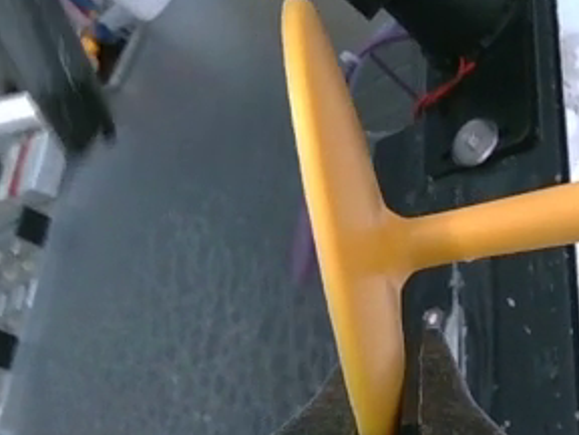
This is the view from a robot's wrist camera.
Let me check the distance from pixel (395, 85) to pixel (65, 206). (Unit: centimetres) 38.1 centimetres.
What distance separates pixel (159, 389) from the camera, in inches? 23.0 inches.
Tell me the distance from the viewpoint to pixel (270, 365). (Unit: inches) 20.2 inches.
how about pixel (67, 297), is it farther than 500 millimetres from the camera Yes.
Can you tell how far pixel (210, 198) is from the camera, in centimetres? 64.8 centimetres.
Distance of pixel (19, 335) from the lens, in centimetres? 76.9 centimetres.
